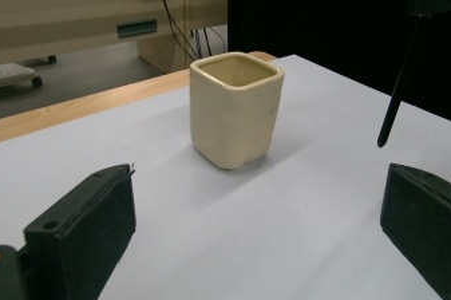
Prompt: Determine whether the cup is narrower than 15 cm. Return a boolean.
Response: True

